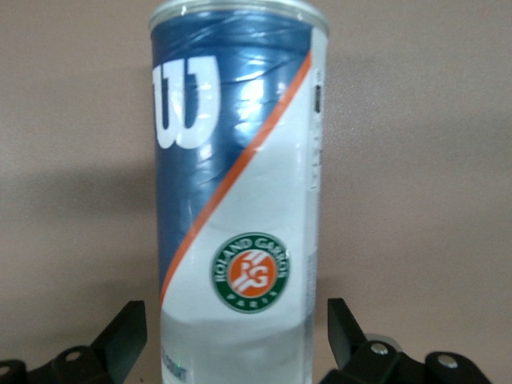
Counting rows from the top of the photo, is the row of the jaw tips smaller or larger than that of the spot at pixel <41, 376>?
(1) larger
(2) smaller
2
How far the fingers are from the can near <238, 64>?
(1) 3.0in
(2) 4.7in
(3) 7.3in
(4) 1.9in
2
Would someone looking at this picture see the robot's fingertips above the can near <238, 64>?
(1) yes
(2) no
2
